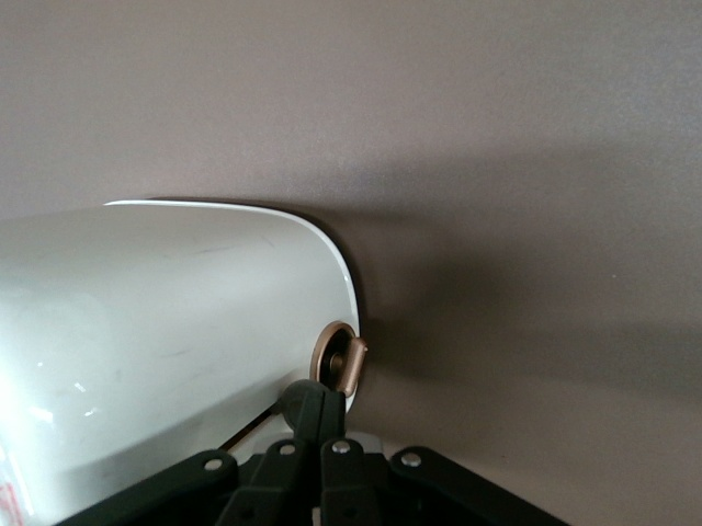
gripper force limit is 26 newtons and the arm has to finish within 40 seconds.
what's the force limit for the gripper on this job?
26 newtons

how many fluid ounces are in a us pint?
16 fluid ounces

Would you say the spot at pixel <120, 465> or the spot at pixel <520, 137> is farther from the camera?
the spot at pixel <520, 137>

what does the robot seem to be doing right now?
it looks like it's reaching for or working the copper-coloured knob on the white object.

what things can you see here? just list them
glossy white rounded object, copper-coloured knob, black gripper, plain grey-brown surface

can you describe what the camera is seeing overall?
a glossy white object with a rounded edge sits on the left against a plain grey-brown surface. it has a copper-coloured round fitting near its edge, and a black gripper reaches in from the bottom. soft shadows fall across the surface on the right.

Can you tell if the small round toaster button at <342, 362> is closer to the camera than the spot at pixel <507, 493>?
no

